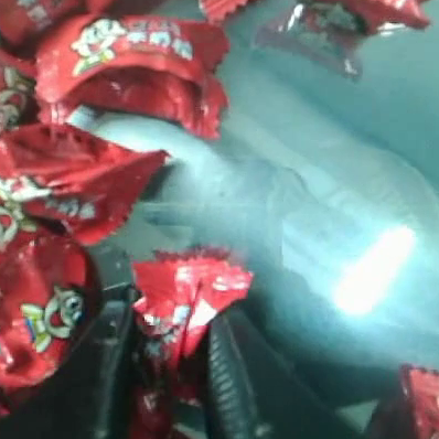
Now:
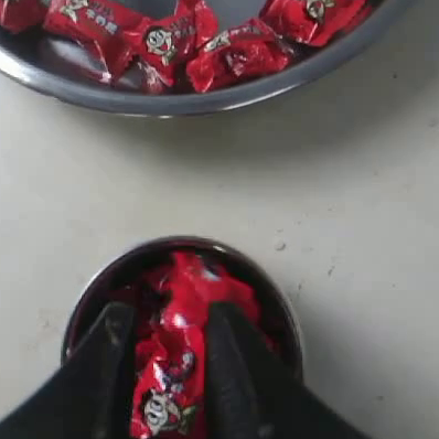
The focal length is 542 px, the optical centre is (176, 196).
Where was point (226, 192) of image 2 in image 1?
out of view
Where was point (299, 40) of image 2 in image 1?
out of view
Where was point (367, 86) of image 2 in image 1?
out of view
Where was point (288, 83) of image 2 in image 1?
out of view
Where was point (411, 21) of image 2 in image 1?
out of view
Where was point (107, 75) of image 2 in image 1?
out of view
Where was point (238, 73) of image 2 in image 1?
out of view
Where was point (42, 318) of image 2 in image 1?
out of view
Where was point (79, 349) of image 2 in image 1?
on the gripper
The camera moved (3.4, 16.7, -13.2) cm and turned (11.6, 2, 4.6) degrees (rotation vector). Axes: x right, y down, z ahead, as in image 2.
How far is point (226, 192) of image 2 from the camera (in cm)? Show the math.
In image 1: out of view, so can't triangulate
Depth ~ 23.1 cm
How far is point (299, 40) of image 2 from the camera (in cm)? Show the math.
In image 1: out of view, so can't triangulate
Depth ~ 21.9 cm
